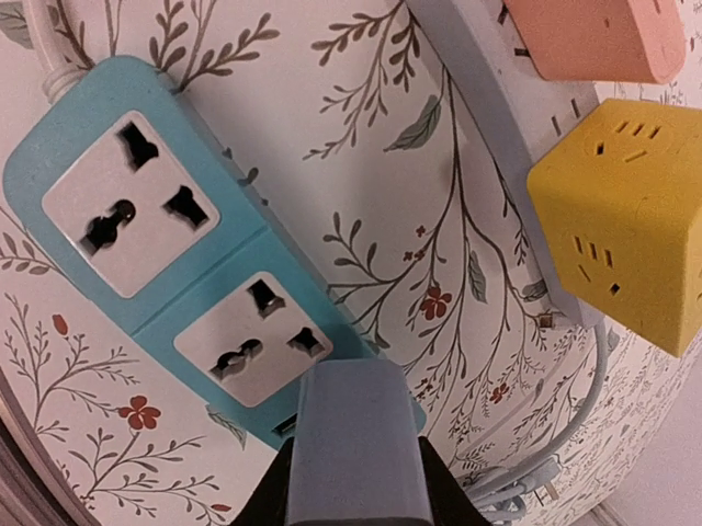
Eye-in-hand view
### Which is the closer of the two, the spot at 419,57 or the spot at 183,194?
The spot at 183,194.

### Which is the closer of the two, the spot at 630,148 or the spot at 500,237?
The spot at 630,148.

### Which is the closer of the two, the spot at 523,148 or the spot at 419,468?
The spot at 419,468.

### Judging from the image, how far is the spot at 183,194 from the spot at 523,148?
0.10 m.

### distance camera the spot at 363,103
0.11 m.

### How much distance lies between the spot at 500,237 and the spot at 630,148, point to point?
0.07 m.

